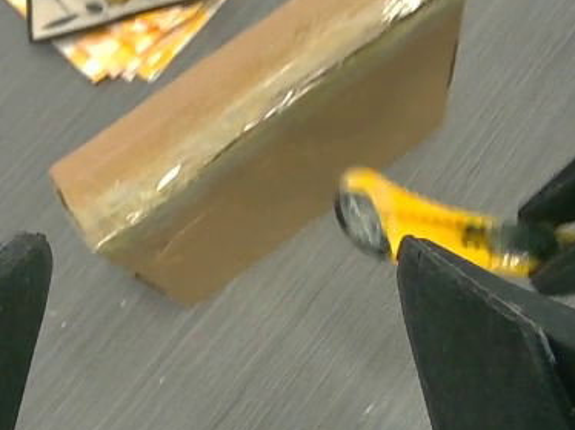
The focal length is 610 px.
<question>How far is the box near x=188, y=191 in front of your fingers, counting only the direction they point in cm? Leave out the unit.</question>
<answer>12.4</answer>
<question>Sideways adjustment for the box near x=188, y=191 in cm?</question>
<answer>2.1 to the left</answer>
